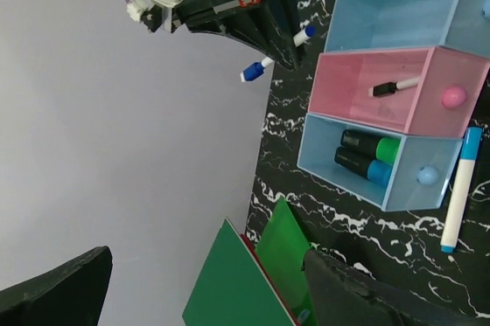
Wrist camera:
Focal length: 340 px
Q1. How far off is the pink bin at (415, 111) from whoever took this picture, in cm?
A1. 30.1 cm

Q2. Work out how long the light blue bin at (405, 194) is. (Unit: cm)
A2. 18.0 cm

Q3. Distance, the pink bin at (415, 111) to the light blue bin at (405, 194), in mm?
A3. 80 mm

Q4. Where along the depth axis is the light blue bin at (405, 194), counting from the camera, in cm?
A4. 33.2 cm

